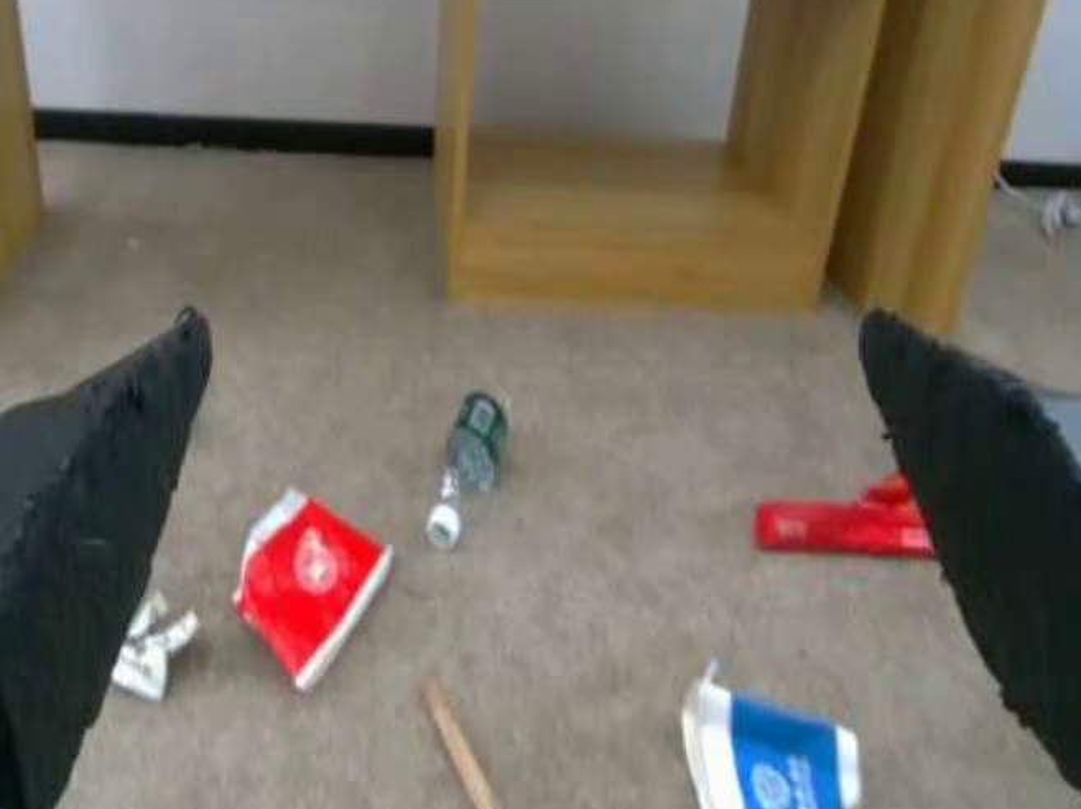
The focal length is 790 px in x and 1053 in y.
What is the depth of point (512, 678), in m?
0.681
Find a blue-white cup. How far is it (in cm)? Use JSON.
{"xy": [769, 776], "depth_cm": 59.5}
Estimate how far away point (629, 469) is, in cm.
89.9
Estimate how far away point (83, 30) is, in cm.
142.2
